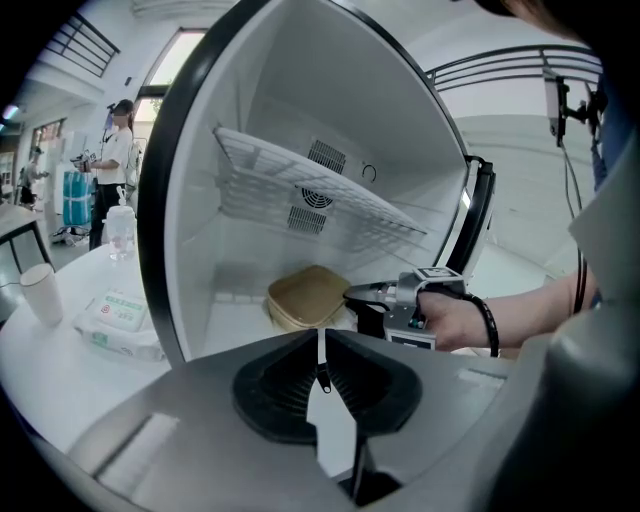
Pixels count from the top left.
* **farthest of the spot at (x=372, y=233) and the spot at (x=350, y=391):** spot at (x=372, y=233)
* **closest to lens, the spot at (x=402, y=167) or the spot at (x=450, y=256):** spot at (x=450, y=256)
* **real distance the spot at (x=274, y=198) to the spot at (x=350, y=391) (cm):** 30.7
